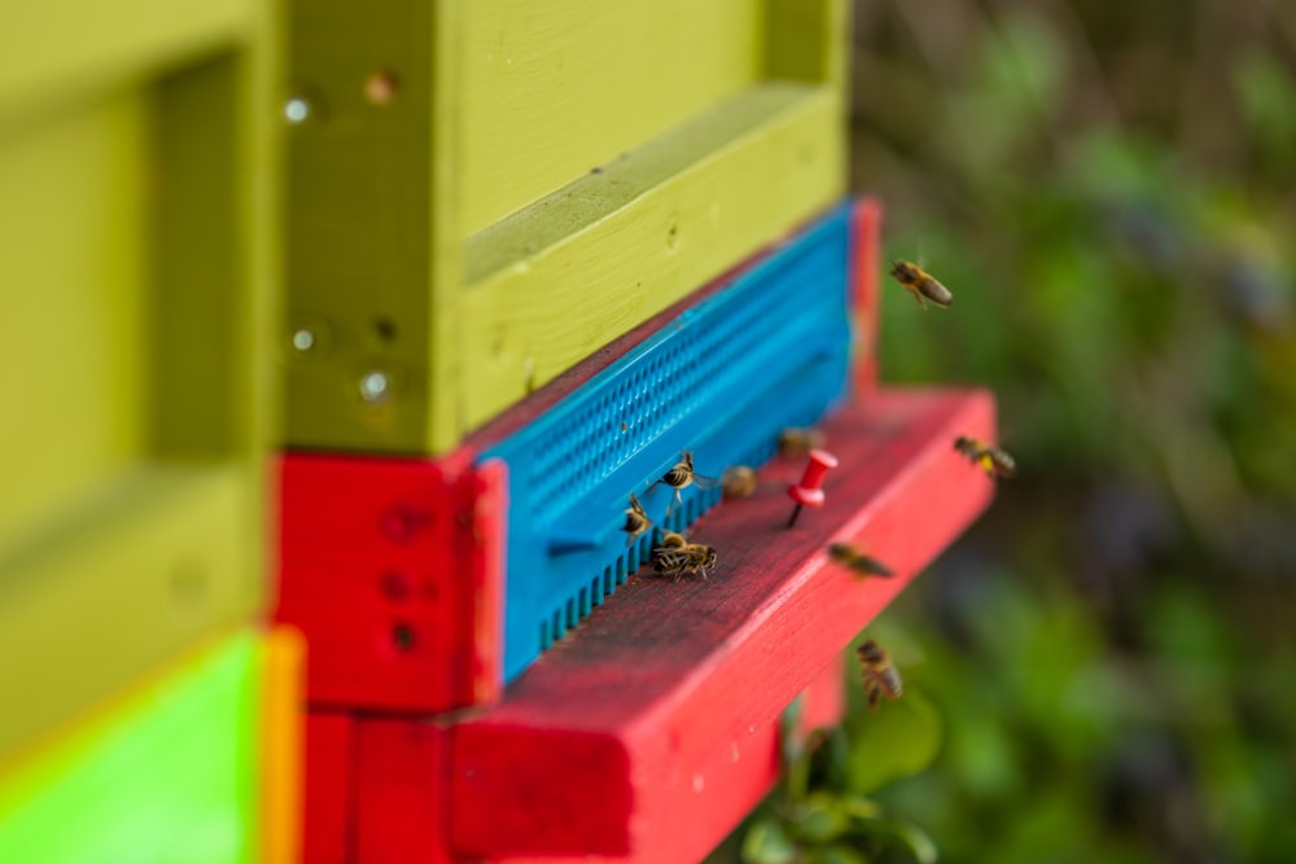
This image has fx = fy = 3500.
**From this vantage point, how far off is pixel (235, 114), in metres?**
0.648 m.

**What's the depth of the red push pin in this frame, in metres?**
0.876 m.

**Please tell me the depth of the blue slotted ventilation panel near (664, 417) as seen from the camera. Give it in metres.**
0.832 m.

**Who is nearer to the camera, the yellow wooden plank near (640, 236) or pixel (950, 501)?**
The yellow wooden plank near (640, 236).

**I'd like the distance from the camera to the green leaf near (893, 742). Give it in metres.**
0.977 m.

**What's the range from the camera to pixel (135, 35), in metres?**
0.613 m.

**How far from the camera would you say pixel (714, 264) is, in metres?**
0.901 m.

